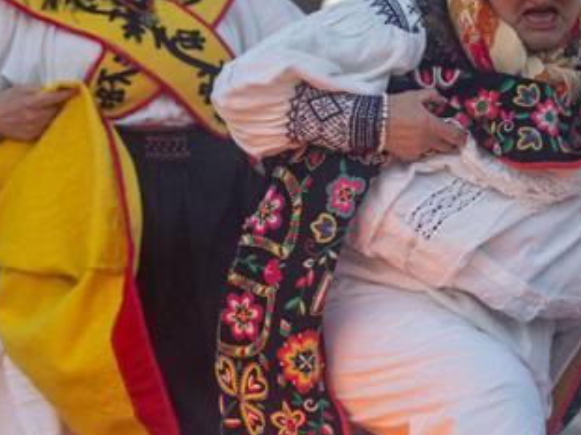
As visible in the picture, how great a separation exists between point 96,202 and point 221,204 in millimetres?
346

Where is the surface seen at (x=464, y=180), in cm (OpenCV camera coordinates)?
(33, -7, 410)

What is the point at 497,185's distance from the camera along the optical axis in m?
4.06

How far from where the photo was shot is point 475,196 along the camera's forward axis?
4.07 meters

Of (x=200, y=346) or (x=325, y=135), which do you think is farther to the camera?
(x=200, y=346)

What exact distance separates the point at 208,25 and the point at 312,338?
4.03 ft

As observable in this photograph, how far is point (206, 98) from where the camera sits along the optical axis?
197 inches

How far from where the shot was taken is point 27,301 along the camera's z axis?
4.88 metres

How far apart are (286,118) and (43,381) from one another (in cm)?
106

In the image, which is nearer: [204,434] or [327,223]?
[327,223]

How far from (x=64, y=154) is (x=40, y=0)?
0.40 m

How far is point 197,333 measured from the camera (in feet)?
16.2

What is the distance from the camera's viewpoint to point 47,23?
502 cm

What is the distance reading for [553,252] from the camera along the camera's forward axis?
4101mm

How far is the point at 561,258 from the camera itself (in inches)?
162

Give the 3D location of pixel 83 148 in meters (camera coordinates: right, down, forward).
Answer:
(-0.47, -0.16, 4.84)

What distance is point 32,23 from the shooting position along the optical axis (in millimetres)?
5038

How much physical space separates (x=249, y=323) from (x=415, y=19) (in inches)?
26.7

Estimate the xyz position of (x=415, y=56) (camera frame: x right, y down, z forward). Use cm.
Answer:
(24, -31, 411)

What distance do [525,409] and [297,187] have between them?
0.63 m
